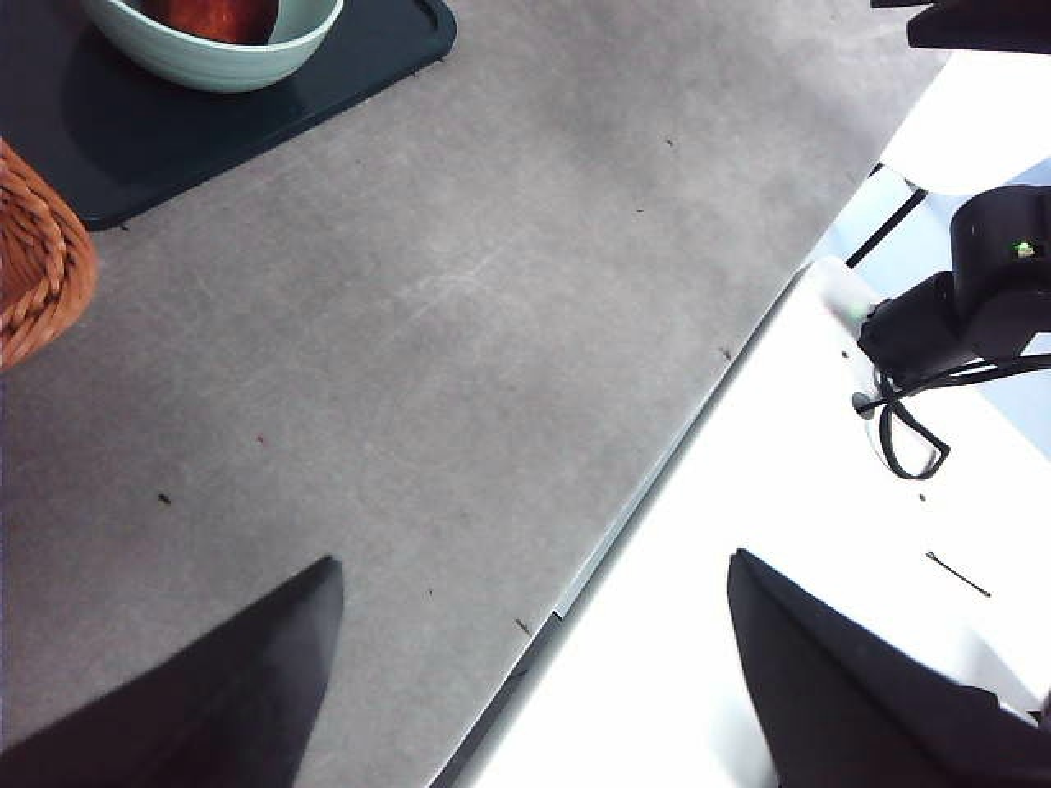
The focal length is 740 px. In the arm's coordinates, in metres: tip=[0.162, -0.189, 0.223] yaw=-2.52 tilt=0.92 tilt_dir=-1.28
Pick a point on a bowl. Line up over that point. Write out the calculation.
Bowl: at (214, 46)
Spot straight below the gripper: (335, 708)
Offset right in the picture ≈ -0.092 m
Offset up in the picture ≈ 0.246 m
Picture right, in the arm's axes = (cos(yaw), sin(yaw)) = (cos(-2.52), sin(-2.52)) = (-0.813, -0.582)
Picture up, in the arm's axes = (-sin(yaw), cos(yaw)) = (0.582, -0.813)
Move = offset right * picture right + offset up * picture up = -0.092 * (-0.813, -0.582) + 0.246 * (0.582, -0.813) = (0.218, -0.146) m
Target = tip + move = (0.162, -0.189) + (0.218, -0.146) = (0.380, -0.335) m
Distance to move = sqrt(0.218^2 + (-0.146)^2) = 0.262 m
Lined up already (within 0.02 m)? 0.262 >= 0.02, so no
